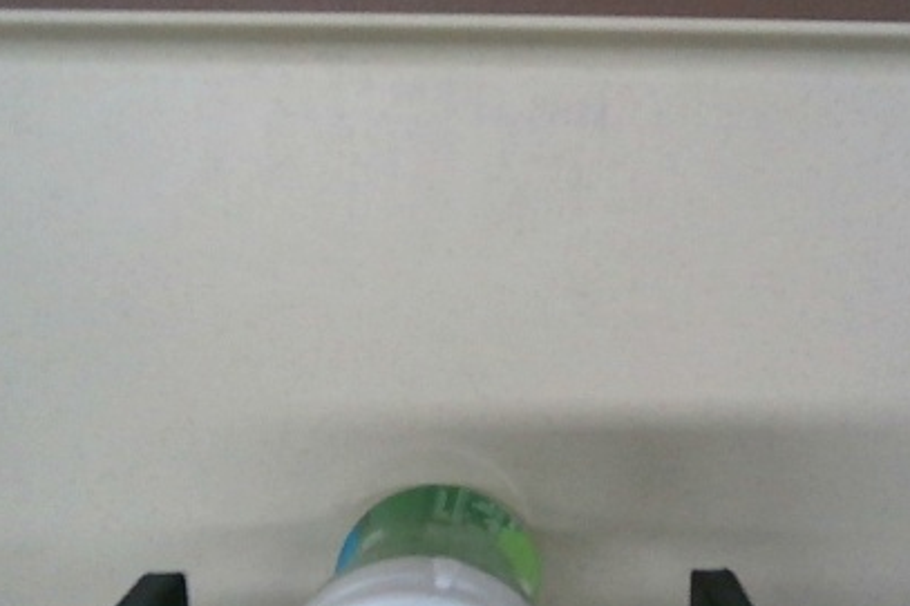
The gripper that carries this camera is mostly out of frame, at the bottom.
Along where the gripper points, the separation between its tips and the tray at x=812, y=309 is 3 inches.
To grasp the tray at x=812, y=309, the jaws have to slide right.
